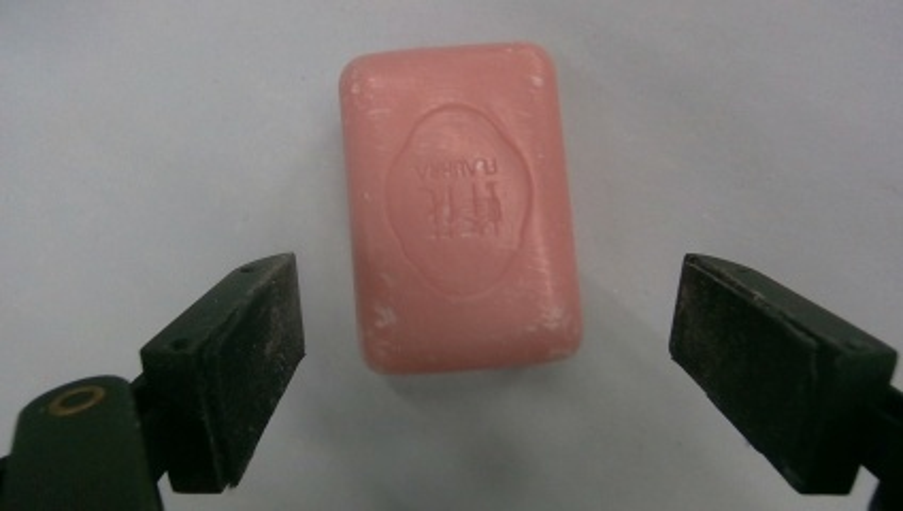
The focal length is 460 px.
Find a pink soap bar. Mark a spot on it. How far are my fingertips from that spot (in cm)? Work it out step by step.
Where the fingertips would meet: at (487, 282), depth ≈ 11.2 cm
Pink soap bar: at (463, 235), depth ≈ 10.4 cm
Forward = object depth − fingertip depth = 10.4 − 11.2 = -0.8 cm
Right of the fingertips ≈ -0.6 cm
Down from the fingertips ≈ -1.1 cm
Total distance = √(forward² + right² + down²) = √((-0.8)² + (-0.6)² + (-1.1)²) = 1.5 cm
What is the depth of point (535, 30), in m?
0.14
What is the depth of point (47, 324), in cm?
13.3
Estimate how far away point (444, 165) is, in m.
0.10
